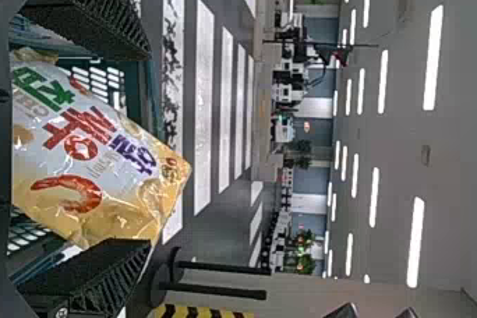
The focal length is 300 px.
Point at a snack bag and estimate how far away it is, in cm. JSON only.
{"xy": [99, 176], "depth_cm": 27.6}
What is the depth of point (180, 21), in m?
2.64
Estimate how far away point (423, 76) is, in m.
4.12
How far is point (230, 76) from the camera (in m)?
4.45
